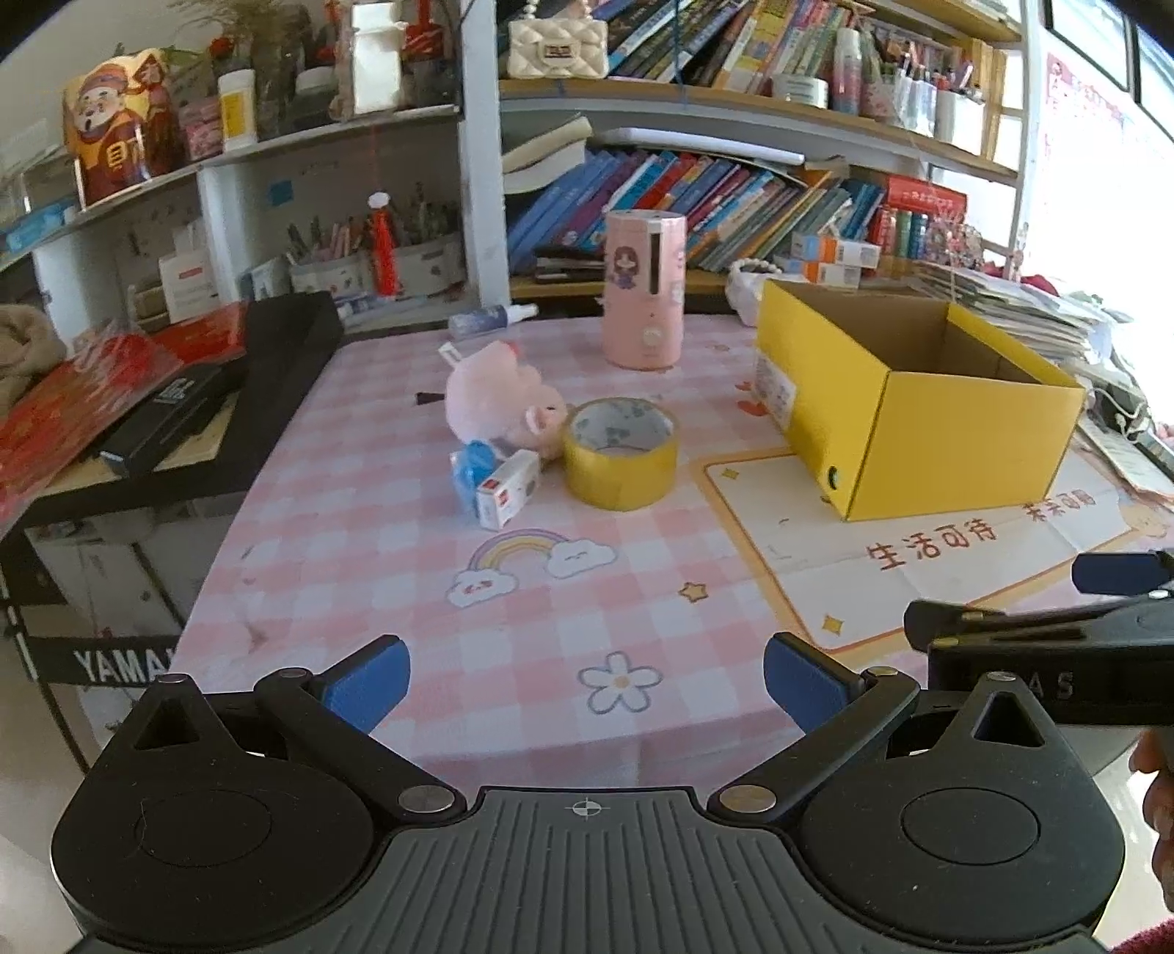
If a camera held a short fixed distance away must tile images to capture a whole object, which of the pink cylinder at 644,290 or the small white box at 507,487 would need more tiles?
The pink cylinder.
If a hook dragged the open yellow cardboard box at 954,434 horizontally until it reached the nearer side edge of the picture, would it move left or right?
Right.
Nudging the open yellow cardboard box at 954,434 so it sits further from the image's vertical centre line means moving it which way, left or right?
Right.
